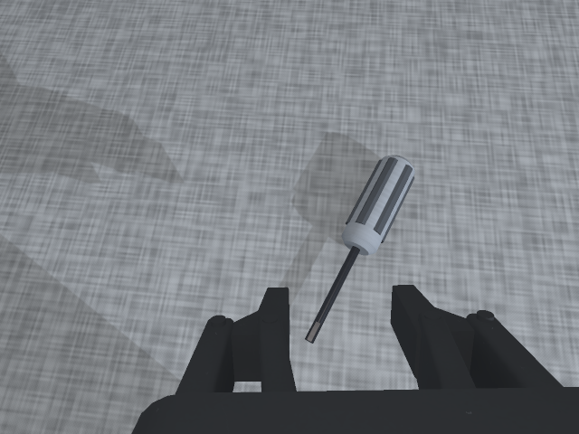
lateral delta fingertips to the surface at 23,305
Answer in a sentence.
It's 16.5 cm left.
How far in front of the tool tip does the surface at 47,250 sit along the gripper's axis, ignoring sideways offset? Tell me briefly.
Roughly 8.7 cm ahead of the tips.
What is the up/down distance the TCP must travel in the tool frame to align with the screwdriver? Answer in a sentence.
Nudge it 1.0 cm up.
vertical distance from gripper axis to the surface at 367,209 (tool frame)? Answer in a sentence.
Moving 1.6 cm up aligns it.
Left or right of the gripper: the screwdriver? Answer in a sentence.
I'd say right.
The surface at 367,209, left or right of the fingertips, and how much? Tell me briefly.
Roughly 2.2 cm right for the surface at 367,209.
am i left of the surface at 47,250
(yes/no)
no
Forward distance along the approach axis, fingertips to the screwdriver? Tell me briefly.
About 6.8 cm along the axis.
